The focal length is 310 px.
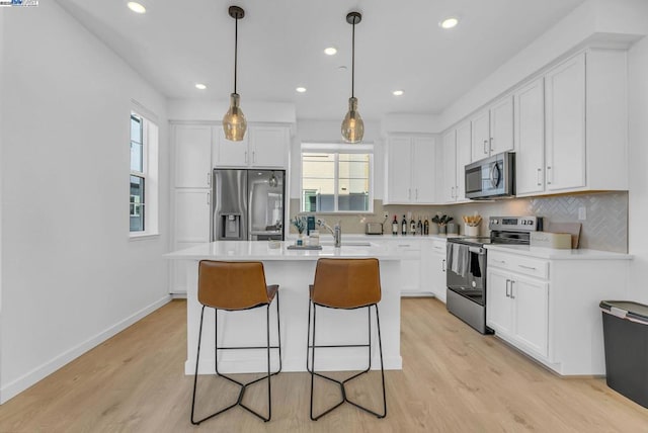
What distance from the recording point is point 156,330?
3.25 meters

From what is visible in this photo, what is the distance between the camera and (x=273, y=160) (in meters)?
4.48

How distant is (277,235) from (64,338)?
2421 millimetres

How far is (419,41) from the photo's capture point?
111 inches

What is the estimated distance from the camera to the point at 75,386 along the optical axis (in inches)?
85.4

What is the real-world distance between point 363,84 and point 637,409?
3.64 m

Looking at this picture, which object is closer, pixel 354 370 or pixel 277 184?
pixel 354 370

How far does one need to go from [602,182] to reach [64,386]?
4194 millimetres

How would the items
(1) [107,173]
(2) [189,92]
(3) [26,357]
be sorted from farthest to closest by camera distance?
(2) [189,92]
(1) [107,173]
(3) [26,357]

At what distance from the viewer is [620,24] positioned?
2.24 meters

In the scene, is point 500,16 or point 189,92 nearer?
point 500,16

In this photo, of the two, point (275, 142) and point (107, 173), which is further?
point (275, 142)

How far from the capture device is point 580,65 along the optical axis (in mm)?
2443

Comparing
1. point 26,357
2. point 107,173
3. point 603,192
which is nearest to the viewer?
point 26,357

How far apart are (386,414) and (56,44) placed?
353 cm

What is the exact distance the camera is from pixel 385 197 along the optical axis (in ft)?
16.5

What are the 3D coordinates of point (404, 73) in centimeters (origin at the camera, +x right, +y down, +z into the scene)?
(89, -159, 346)

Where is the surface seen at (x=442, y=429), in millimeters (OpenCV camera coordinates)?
(673, 1206, 1763)

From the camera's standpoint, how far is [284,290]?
2.41 m

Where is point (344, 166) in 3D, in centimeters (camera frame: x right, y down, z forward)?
(36, -86, 533)

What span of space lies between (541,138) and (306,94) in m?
2.69

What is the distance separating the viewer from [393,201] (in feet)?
15.9

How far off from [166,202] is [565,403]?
4.60 metres
